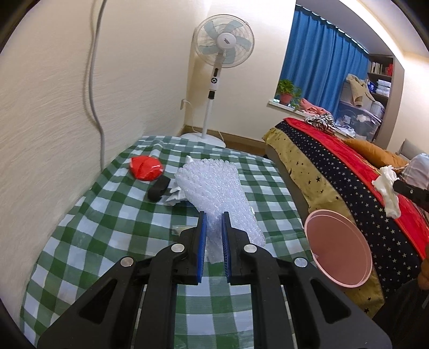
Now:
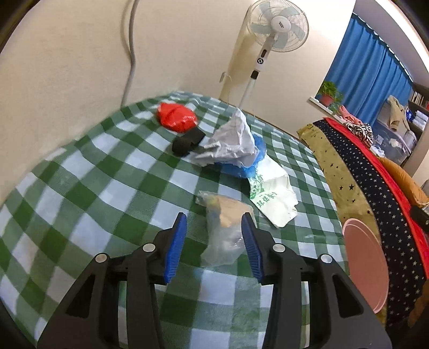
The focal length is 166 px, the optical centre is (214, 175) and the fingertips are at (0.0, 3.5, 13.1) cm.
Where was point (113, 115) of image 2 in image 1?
[98, 179]
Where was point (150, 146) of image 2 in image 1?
[132, 199]
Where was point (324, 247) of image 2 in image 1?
[283, 243]
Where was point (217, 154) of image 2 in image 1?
[179, 196]
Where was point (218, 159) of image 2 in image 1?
[181, 199]
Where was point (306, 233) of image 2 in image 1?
[263, 236]
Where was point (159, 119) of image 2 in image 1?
[133, 174]
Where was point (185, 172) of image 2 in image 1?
[161, 214]
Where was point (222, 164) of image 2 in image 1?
[186, 201]
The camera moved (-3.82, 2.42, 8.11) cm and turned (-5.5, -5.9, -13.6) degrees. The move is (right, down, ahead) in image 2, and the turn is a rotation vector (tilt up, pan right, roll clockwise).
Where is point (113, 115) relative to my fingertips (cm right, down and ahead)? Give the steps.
Match in image 1: (98, 179)
Lens distortion: too large to triangulate
Estimated depth ≈ 21.1 cm
Right of the camera ≈ -15.8 cm
Down from the camera ≈ -9.4 cm
Offset = (right, down, depth) − fingertips = (-15.8, -9.4, 21.1) − (0.0, 3.5, 13.1) = (-15.8, -12.9, 8.0) cm
Between the fingers? no
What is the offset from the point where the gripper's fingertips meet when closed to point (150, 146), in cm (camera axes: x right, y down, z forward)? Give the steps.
Match in image 1: (132, 199)
Lens distortion: too large to triangulate
Estimated depth ≈ 21.6 cm
Right of the camera ≈ -9.0 cm
Down from the camera ≈ -4.0 cm
Offset = (right, down, depth) − fingertips = (-9.0, -4.0, 21.6) − (0.0, 3.5, 13.1) = (-9.0, -7.5, 8.5) cm
Between the fingers? no
